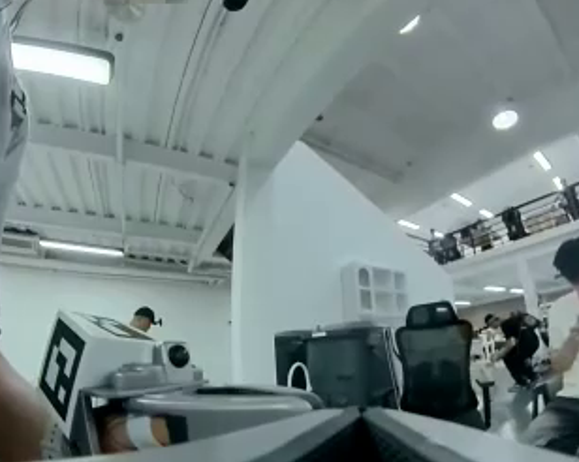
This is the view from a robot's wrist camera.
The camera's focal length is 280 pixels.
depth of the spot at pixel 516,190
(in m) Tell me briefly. The depth is 6.76 meters.
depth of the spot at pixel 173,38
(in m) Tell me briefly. The depth is 1.59 meters.
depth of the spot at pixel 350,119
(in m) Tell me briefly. The depth is 6.14 meters.
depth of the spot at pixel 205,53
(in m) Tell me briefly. The depth is 1.70 meters.
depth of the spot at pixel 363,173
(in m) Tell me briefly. The depth is 7.59 meters.
